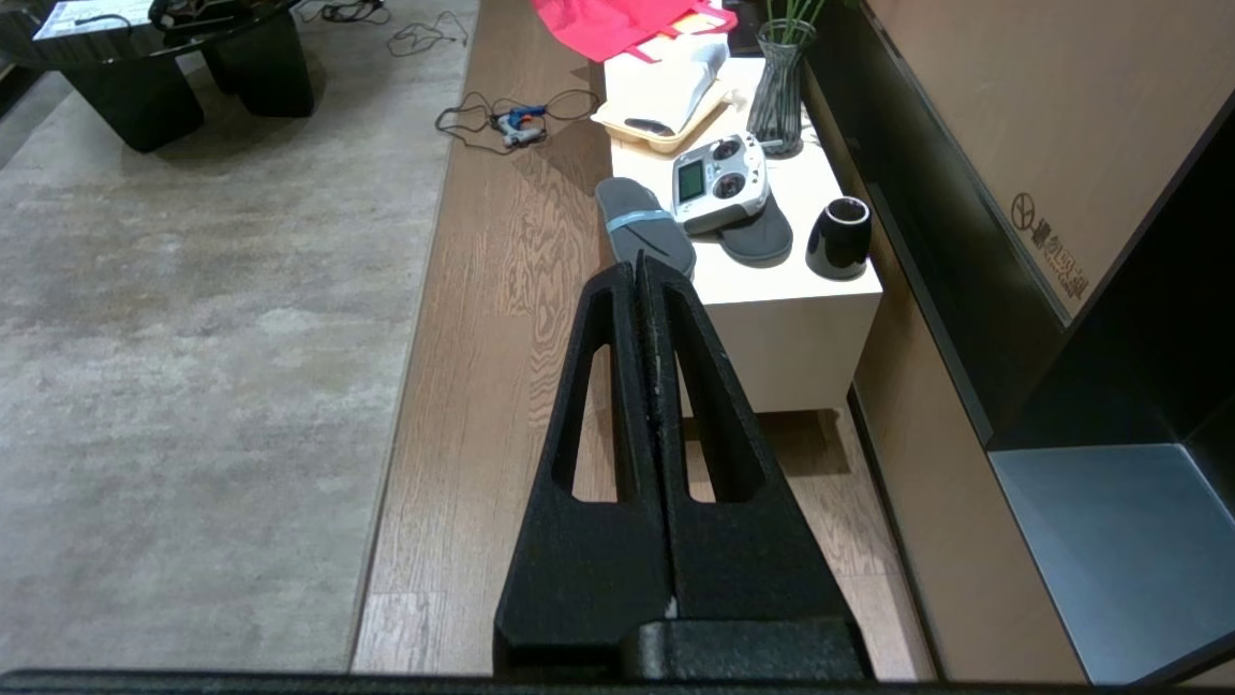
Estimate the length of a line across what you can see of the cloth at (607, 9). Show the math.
True span: about 42.8 cm
Endpoints: (536, 9), (716, 9)
Span in pixels = 716 - 536 = 180 px
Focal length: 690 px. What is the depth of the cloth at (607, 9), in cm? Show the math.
Distance = focal length * true span / span in pixels = 690 * 42.8 / 180 = 164.1 cm
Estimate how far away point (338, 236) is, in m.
1.808
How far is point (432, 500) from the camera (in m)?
1.280
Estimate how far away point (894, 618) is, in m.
1.076
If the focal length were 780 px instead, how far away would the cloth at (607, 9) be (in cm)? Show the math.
Distance = focal length * true span / span in pixels = 780 * 42.8 / 180 = 185.5 cm
